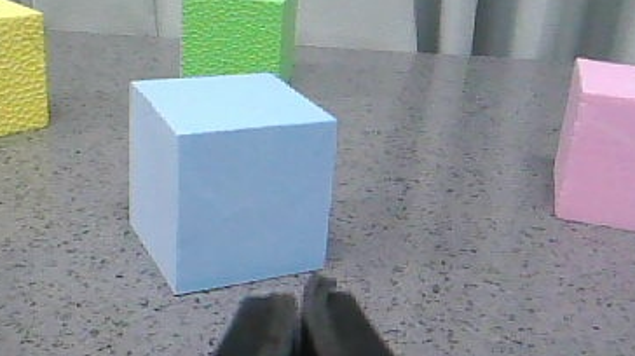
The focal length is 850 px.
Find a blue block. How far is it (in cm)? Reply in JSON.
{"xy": [232, 178], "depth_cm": 29.3}
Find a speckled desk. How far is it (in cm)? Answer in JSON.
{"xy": [471, 330], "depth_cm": 29.3}
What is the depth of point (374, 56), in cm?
62.4
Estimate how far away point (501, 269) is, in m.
0.335
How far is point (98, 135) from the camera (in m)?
0.442
